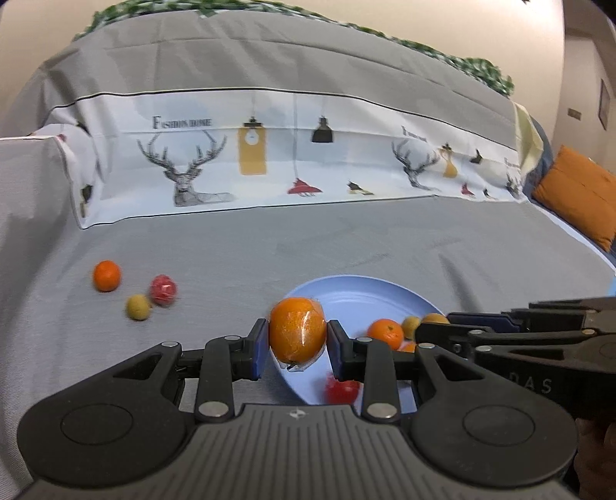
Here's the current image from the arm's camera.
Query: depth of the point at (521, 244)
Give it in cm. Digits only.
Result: 56.8
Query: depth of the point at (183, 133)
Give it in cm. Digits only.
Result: 52.6
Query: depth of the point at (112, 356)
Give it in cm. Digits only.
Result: 21.6
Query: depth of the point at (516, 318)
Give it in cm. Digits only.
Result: 14.2
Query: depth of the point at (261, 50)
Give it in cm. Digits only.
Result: 51.7
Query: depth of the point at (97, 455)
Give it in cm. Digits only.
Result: 3.6
